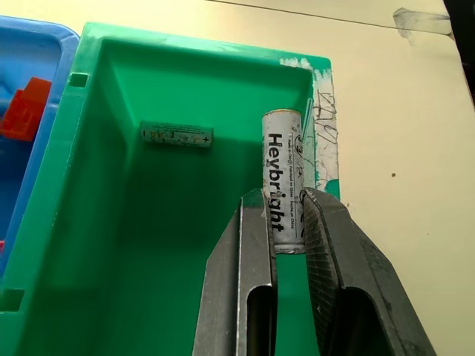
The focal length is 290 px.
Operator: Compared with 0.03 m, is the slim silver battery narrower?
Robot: yes
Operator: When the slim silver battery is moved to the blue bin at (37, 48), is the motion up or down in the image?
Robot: up
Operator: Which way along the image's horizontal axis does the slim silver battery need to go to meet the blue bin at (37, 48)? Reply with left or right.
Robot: left
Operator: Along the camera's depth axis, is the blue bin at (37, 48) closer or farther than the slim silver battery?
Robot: farther
